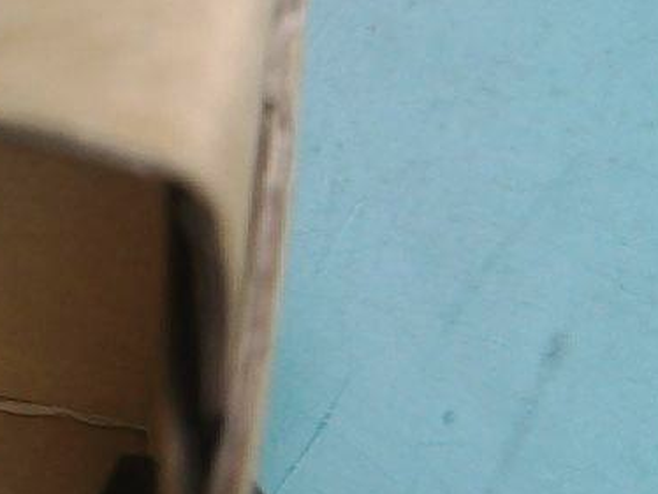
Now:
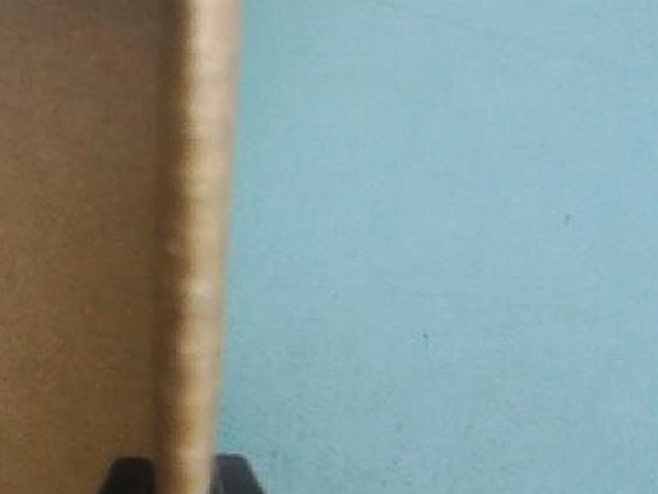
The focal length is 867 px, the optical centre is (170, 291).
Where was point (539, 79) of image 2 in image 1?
out of view
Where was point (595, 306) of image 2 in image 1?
out of view
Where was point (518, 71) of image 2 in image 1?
out of view
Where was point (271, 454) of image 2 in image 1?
[361, 23]
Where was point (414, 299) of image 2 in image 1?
out of view
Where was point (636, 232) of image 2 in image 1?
out of view
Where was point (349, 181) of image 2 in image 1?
out of view
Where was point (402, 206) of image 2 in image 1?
out of view
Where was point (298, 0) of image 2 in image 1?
out of view
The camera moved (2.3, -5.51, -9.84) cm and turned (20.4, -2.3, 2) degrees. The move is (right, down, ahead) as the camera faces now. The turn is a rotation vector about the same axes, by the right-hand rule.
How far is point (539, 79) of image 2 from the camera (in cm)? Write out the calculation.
Same point in image 1: out of view, so can't triangulate
Depth by eye: about 41.7 cm
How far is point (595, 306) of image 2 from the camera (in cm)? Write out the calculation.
Same point in image 1: out of view, so can't triangulate
Depth by eye: about 38.2 cm
